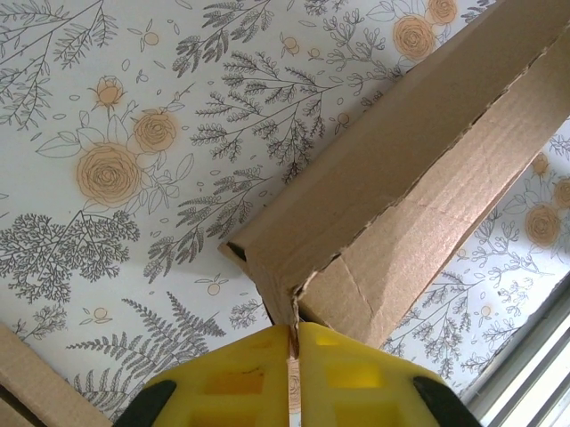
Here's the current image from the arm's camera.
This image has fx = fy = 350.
end-effector offset to the cardboard at [38, 399]: 135 millimetres to the left, 98 millimetres down and 52 millimetres forward
